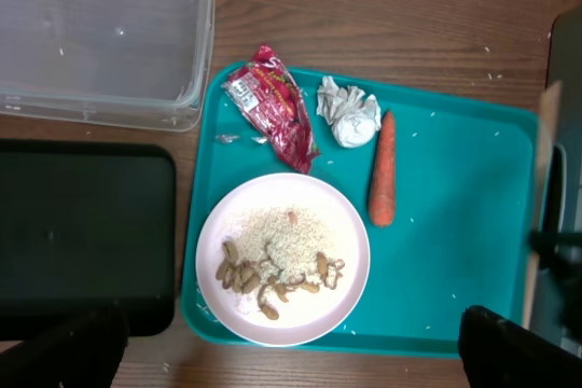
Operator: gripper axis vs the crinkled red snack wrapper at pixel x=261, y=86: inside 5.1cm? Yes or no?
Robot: yes
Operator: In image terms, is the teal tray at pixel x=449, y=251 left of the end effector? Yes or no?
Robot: no
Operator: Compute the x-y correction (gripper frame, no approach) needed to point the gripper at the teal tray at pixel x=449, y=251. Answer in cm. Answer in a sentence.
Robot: You'd move 18.8cm right and 17.4cm down.
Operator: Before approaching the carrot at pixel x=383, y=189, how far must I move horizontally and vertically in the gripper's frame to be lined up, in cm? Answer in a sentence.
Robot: Move 9.7cm right and 9.0cm down.
